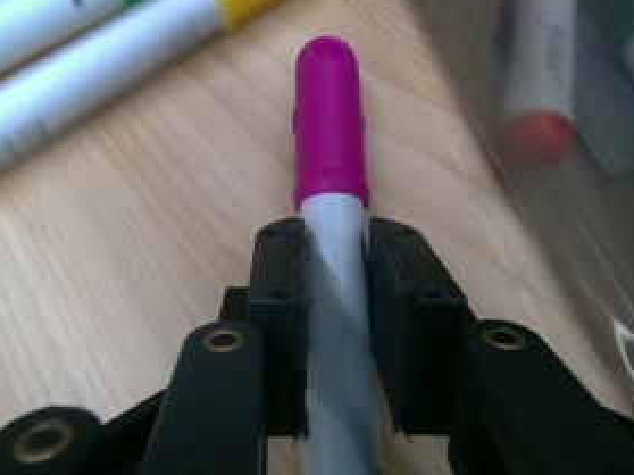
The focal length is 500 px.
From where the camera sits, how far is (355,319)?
0.280 feet

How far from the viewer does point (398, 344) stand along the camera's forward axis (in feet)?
0.241

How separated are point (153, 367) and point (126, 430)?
4.4 cm

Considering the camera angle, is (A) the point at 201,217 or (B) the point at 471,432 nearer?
(B) the point at 471,432

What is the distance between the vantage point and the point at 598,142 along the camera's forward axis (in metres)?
0.132

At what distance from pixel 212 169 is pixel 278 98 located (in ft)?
0.090

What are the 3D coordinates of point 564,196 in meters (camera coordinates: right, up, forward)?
(0.061, 0.010, 0.125)

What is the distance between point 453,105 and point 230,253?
0.073 meters

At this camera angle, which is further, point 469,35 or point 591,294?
point 469,35

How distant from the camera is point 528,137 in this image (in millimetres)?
119

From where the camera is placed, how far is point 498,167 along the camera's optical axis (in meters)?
0.124

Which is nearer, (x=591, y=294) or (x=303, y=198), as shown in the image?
(x=303, y=198)

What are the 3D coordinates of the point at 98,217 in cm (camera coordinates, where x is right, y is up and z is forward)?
(-5.2, 0.5, 11.5)

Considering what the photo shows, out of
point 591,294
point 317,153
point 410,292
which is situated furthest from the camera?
point 591,294

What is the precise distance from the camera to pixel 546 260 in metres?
0.120

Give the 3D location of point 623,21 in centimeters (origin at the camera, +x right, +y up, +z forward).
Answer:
(8.2, 5.8, 13.4)

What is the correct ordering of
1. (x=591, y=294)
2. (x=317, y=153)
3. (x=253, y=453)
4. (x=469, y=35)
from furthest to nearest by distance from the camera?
(x=469, y=35) → (x=591, y=294) → (x=317, y=153) → (x=253, y=453)

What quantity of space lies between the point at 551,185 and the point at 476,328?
2.81 inches

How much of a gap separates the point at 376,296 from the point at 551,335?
0.053 metres

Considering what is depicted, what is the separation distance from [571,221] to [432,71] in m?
0.055

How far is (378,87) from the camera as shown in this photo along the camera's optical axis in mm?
136

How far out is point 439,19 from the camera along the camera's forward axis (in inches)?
5.68

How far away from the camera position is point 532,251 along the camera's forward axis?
12.1 centimetres
